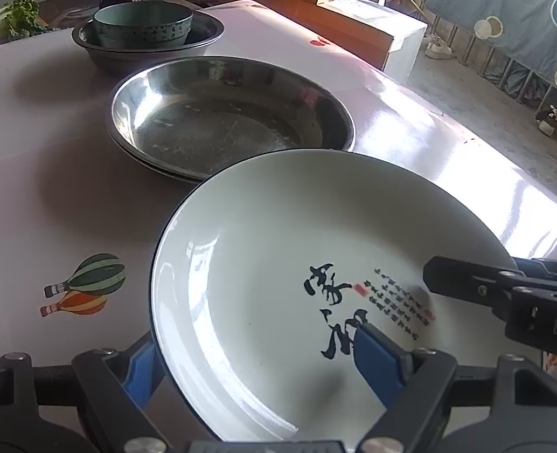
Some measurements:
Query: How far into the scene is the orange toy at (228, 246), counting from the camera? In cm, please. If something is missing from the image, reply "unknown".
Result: unknown
Query: Identify the one closer to the camera: the steel basins at (231, 114) or pixel (184, 290). If something is missing from the image, reply "unknown".
Result: pixel (184, 290)
